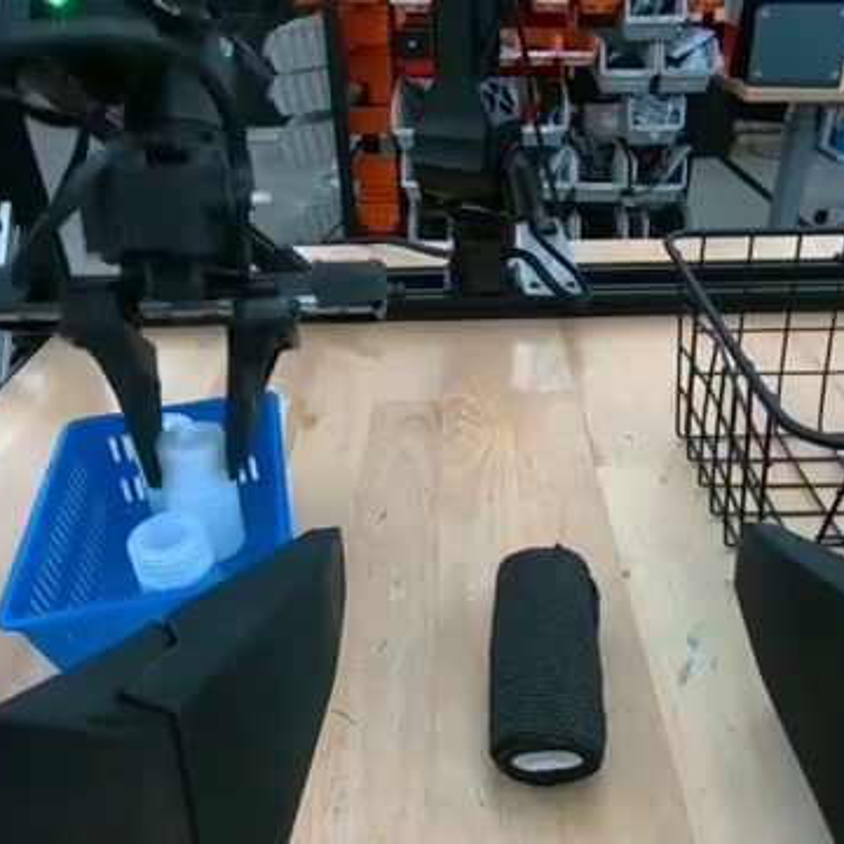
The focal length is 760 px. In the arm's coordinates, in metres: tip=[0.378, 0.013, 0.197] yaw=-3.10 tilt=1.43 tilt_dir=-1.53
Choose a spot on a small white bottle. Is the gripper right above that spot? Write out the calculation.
Small white bottle: pixel (193, 444)
Where the gripper would land: below the picture
Offset right in the picture: about -0.136 m
Offset up in the picture: about 0.205 m
Picture right, in the arm's axes = (cos(yaw), sin(yaw)) = (cos(-3.10), sin(-3.10)) = (-0.999, -0.042)
Picture up, in the arm's axes = (-sin(yaw), cos(yaw)) = (0.042, -0.999)
Move = offset right * picture right + offset up * picture up = -0.136 * (-0.999, -0.042) + 0.205 * (0.042, -0.999) = (0.144, -0.199) m
Target = tip + move = (0.378, 0.013) + (0.144, -0.199) = (0.522, -0.186) m
Length of the move = sqrt(0.144^2 + (-0.199)^2) = 0.246 m
Lined up (within 0.02 m)? 0.246 >= 0.02, so no
